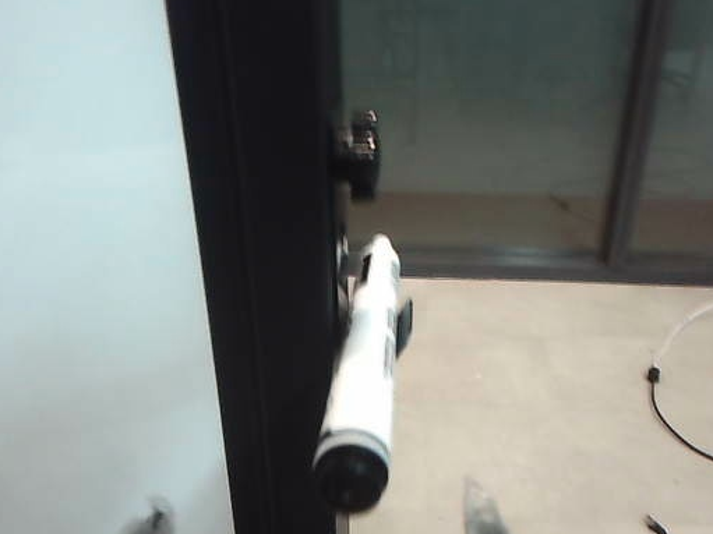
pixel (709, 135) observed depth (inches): 67.6
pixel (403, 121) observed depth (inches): 69.1
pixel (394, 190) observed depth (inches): 72.9
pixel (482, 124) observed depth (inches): 69.0
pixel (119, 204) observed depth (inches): 6.7
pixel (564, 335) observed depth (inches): 66.0
